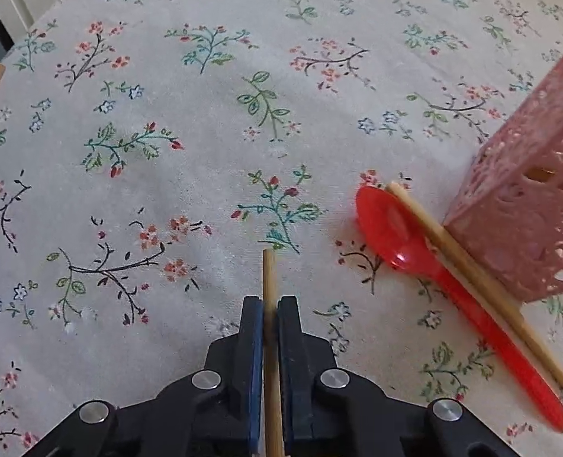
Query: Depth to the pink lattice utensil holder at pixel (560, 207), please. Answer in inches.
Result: 4.2 in.
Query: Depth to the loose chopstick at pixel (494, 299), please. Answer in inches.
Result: 6.2 in.
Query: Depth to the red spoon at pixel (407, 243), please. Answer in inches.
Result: 6.5 in.
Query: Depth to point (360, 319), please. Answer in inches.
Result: 6.2 in.
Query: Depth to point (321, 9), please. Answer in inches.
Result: 8.7 in.
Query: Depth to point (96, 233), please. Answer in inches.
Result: 6.3 in.
